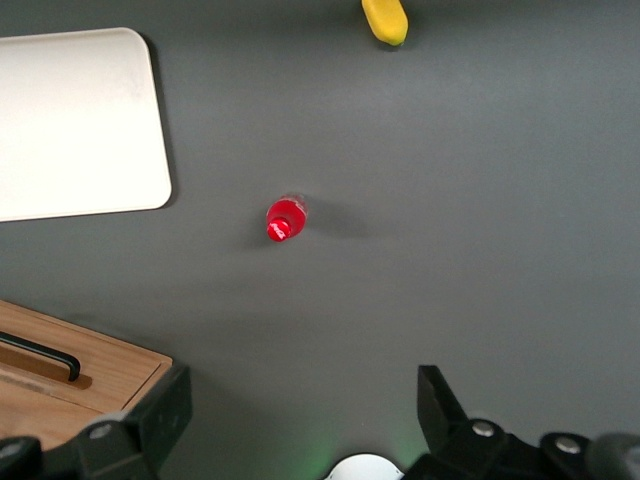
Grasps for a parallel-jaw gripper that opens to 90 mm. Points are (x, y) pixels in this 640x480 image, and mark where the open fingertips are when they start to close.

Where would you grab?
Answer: [[252, 234], [312, 214]]

